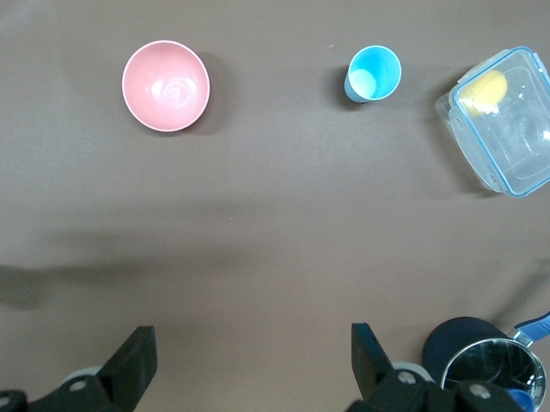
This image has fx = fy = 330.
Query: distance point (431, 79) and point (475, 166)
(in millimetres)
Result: 163 mm
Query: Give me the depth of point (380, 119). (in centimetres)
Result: 56.1 cm
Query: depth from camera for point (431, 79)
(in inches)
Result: 21.7 in
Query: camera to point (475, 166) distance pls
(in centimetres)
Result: 52.8 cm
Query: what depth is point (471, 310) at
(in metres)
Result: 0.604 m
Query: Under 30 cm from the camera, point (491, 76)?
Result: no
